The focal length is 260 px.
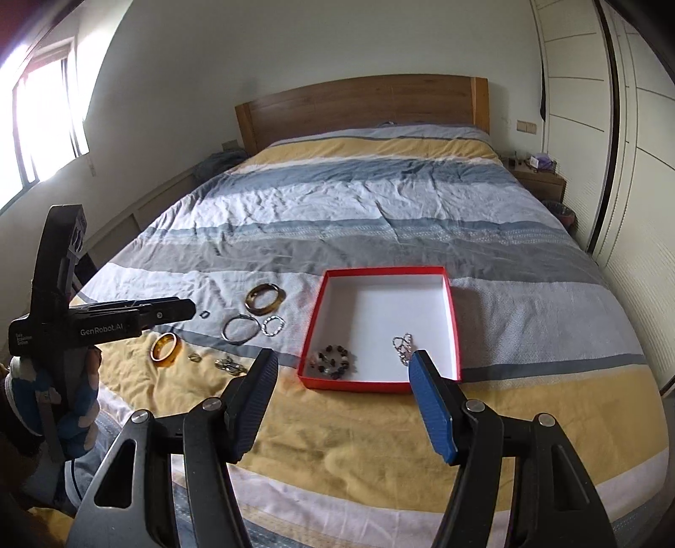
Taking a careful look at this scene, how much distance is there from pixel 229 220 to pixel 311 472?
0.822 metres

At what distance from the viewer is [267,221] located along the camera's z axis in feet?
2.545

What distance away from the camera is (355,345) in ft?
1.233

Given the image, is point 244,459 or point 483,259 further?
point 483,259

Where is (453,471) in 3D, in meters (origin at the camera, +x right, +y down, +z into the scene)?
(0.121, 0.203, 0.216)

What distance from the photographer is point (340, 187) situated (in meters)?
0.917

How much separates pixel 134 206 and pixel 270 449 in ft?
6.189

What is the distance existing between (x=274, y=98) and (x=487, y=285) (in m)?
1.944

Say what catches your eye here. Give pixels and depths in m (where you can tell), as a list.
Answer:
- beaded bracelet (330, 361)
- striped bed (379, 202): 0.763 m
- rhinestone chain (401, 346)
- red box (382, 386): 0.294 m

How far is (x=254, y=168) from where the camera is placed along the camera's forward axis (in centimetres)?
138.9

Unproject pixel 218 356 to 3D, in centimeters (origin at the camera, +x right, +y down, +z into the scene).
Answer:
(-21.0, 11.6, 39.2)

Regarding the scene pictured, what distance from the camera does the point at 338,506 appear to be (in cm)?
20.6

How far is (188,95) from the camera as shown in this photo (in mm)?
1420

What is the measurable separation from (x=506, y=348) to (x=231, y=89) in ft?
7.669

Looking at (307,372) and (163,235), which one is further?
(163,235)

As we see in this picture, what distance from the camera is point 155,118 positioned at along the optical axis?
4.042ft

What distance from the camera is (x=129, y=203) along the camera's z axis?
1267 mm

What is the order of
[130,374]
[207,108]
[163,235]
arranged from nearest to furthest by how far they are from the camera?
[130,374], [163,235], [207,108]
